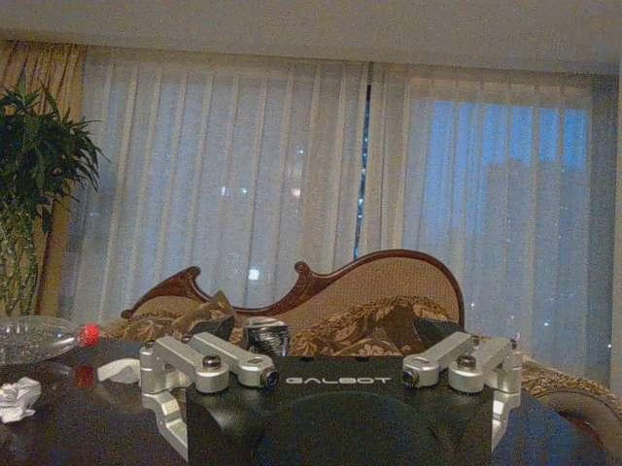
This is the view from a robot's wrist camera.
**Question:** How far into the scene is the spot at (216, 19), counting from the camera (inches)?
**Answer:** Around 84.7 inches.

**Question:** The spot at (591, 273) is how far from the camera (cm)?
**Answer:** Around 242.9 centimetres.

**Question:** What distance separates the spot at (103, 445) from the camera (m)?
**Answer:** Around 0.331 metres.

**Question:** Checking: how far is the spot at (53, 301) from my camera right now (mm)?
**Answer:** Around 2624 millimetres.

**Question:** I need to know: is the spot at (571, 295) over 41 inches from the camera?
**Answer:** Yes.

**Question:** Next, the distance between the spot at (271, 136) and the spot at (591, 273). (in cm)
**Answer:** Around 229.5 centimetres.

